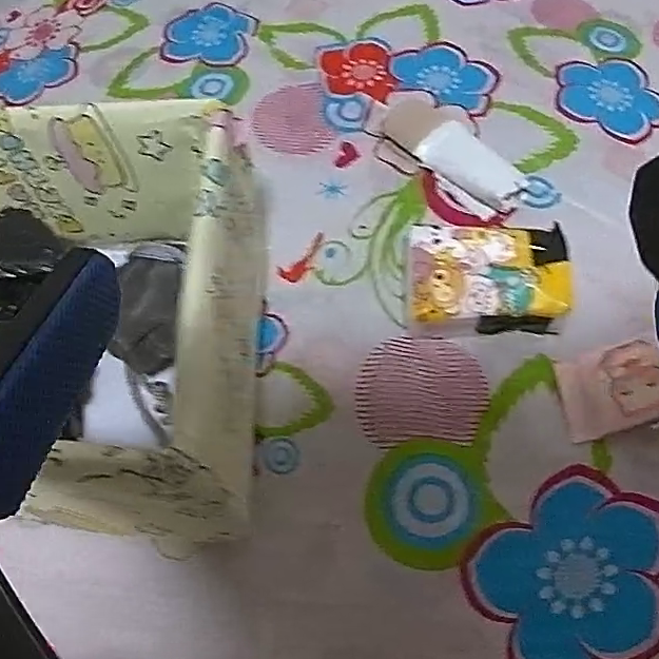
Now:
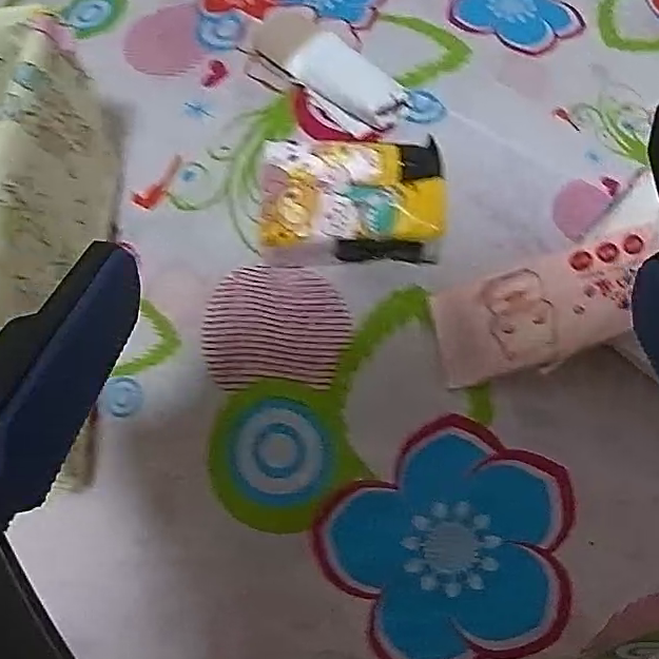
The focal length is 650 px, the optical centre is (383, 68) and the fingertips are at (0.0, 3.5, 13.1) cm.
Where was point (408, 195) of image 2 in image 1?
[541, 276]
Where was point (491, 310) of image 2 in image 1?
[610, 376]
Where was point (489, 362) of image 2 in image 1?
[609, 419]
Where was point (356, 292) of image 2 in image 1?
[492, 361]
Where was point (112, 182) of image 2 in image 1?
[262, 259]
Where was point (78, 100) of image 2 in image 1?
[246, 188]
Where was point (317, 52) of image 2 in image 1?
[442, 138]
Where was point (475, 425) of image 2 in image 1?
[595, 473]
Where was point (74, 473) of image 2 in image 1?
[237, 525]
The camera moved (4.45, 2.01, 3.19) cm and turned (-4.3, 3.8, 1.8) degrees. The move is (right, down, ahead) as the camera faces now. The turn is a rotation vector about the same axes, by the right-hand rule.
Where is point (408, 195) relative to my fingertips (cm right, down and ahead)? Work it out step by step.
In image 1: (541, 276)
Lens distortion: too large to triangulate
Depth by eye ≈ 24.8 cm
Right of the camera = (x − centre x) × depth ÷ focal length = (408 − 383) × 24.8 ÷ 650 = 1.0 cm
Down from the camera = (y − centre y) × depth ÷ focal length = (195 − 68) × 24.8 ÷ 650 = 4.8 cm
Offset = (right, down, depth) − fingertips = (1.0, 4.8, 24.8) − (0.0, 3.5, 13.1) = (1.0, 1.3, 11.7) cm
If I closed now, would that point be between the fingertips? no
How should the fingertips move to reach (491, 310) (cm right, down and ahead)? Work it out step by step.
In image 1: (610, 376)
Lens distortion: too large to triangulate
Depth by eye ≈ 22.5 cm
Right of the camera ≈ 4.0 cm
Down from the camera ≈ 8.9 cm
Offset = (right, down, depth) − fingertips = (4.0, 8.9, 22.5) − (0.0, 3.5, 13.1) = (4.0, 5.4, 9.4) cm
If I closed now, would that point be between the fingertips? no
